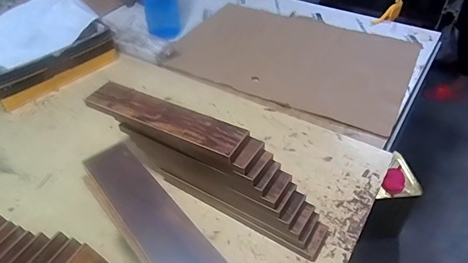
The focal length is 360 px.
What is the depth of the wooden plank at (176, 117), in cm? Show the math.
Endpoints: (91, 93), (238, 146)
Actual span ≈ 24.3 cm
Span in the image = √((238 − 91)² + (146 − 93)²) = 156 px
Distance = focal length × actual span / span in the image = 360 × 24.3 / 156 = 56.1 cm
